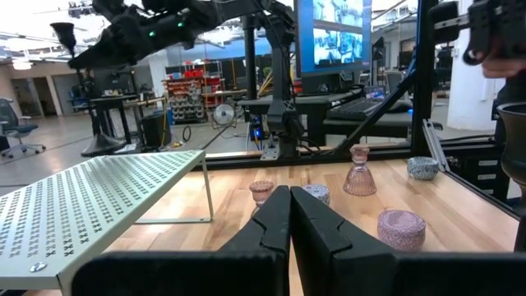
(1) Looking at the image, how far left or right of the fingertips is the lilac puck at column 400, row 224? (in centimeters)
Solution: 18.2 centimeters to the right
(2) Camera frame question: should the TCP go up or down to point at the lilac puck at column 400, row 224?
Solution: down
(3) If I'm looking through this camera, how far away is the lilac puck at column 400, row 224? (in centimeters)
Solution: about 37.7 centimeters
